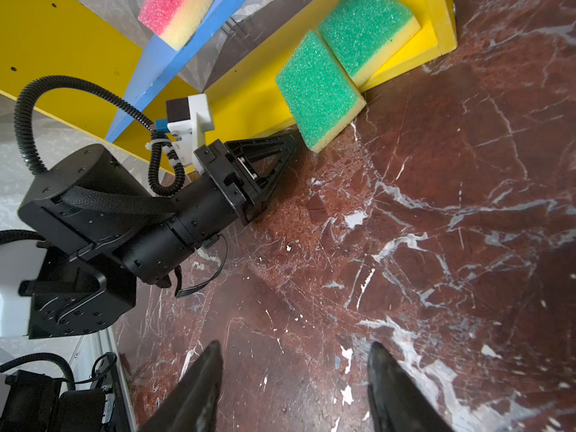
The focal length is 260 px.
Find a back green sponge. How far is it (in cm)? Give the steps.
Location: (322, 97)
Edge pixels: (289, 108), (343, 71)
Apparent size = sqrt((343 - 289)**2 + (108 - 71)**2) = 65 px
Real size ~ 7.0 cm
Distance from the camera = focal length * real size / apparent size = 260 * 7.0 / 65 = 28.0 cm
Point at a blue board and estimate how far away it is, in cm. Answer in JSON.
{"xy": [160, 64], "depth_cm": 30.4}
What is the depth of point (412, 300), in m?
0.17
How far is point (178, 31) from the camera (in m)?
0.23
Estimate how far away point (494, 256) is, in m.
0.15
